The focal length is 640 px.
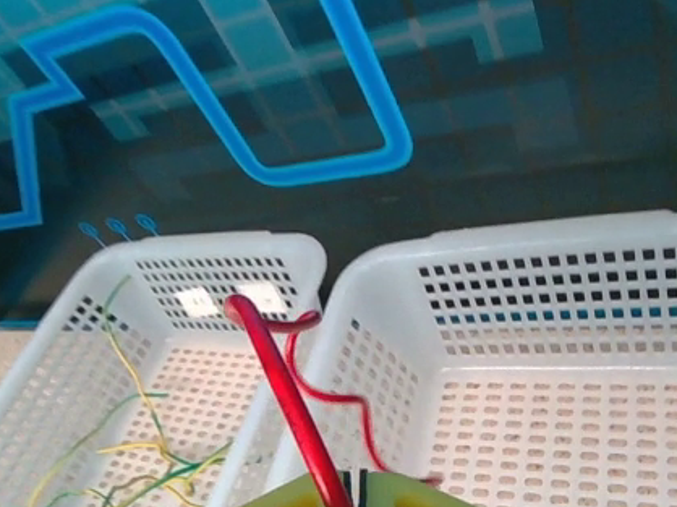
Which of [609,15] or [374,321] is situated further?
[374,321]

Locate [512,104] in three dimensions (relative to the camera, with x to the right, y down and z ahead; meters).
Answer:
(0.096, -0.082, 0.348)

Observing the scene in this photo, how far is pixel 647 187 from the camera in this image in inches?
14.27

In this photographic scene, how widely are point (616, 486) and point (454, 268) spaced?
159 millimetres

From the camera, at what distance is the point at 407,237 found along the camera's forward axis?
45.8 cm

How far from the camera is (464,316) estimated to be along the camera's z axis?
0.426 m

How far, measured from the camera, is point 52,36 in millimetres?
412

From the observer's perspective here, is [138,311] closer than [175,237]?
No

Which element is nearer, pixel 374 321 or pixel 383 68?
pixel 383 68

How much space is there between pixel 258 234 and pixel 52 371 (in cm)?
21.4

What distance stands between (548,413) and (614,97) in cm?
19.9

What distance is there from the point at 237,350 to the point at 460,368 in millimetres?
210

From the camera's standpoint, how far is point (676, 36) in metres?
0.294

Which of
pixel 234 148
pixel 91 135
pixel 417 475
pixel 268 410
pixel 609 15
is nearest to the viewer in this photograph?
pixel 609 15

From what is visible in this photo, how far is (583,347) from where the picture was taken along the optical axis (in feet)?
1.337

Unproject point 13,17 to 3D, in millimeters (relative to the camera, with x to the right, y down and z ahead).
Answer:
(-207, -150, 409)

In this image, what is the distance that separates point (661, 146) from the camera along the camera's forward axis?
1.115 feet

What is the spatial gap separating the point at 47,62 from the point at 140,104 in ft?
0.218

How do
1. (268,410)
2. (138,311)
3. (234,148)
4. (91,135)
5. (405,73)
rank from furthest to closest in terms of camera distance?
(138,311)
(91,135)
(234,148)
(268,410)
(405,73)

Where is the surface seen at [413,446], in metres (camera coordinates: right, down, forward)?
(0.051, 0.130, 0.421)

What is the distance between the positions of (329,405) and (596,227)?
7.28 inches

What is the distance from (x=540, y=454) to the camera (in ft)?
1.281

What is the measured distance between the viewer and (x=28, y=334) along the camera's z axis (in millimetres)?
742
